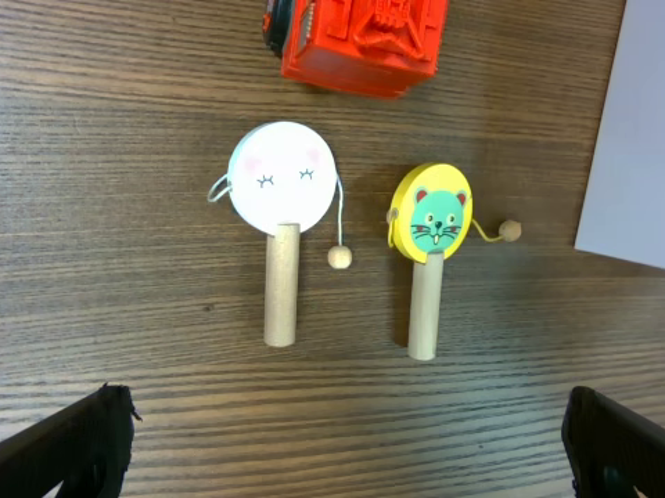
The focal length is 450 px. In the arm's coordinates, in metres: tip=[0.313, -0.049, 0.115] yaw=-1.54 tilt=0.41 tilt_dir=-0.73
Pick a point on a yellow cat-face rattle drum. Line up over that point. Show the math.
Yellow cat-face rattle drum: at (431, 205)
Spot straight below the gripper: (276, 281)
Gap right in the picture ≈ 0.074 m
Gap up in the picture ≈ 0.035 m
Picture right, in the arm's axes = (cos(yaw), sin(yaw)) = (cos(-1.54), sin(-1.54)) = (0.031, -1.000)
Picture up, in the arm's axes = (-sin(yaw), cos(yaw)) = (1.000, 0.031)
Move = gap right × picture right + gap up × picture up = 0.074 × (0.031, -1.000) + 0.035 × (1.000, 0.031) = (0.037, -0.073) m
Target = tip + move = (0.313, -0.049) + (0.037, -0.073) = (0.350, -0.122) m
Length of the move = √(0.037² + (-0.073)²) = 0.082 m
Lined up to begin with (within 0.02 m)? 0.082 ≥ 0.02, so no
